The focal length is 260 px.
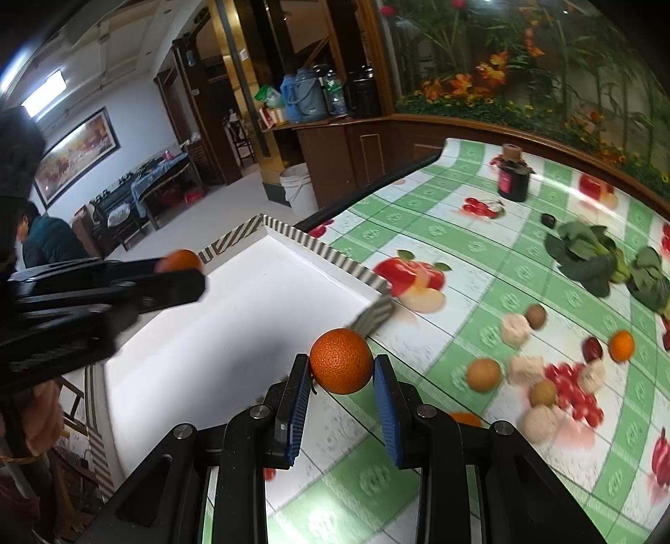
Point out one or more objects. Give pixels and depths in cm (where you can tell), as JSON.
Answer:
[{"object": "dark jar", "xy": [513, 178], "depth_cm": 31.3}, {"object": "dark red fruit", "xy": [593, 348]}, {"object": "counter", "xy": [461, 234], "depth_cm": 30.0}]

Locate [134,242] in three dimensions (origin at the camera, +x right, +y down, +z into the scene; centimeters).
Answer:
(-297.0, -80.8, 285.8)

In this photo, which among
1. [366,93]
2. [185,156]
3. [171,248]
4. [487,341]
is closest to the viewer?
[487,341]

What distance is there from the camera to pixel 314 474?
154 millimetres

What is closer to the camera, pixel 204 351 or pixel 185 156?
pixel 204 351

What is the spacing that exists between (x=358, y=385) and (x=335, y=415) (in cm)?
8.8

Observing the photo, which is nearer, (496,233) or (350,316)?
(350,316)

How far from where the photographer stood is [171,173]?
2.74 meters

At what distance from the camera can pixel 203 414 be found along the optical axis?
0.19 meters

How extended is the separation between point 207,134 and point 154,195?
118.1 centimetres

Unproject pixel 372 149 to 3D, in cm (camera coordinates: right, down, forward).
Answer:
(20.0, -83.3, 127.3)

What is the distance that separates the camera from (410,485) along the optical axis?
0.14 m

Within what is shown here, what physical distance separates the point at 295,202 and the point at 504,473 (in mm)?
2045

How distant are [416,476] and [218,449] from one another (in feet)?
0.46

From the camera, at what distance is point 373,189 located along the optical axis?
41.5 cm

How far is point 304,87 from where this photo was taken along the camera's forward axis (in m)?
1.12

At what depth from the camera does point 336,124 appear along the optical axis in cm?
118.2

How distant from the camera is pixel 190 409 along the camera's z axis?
0.20 meters
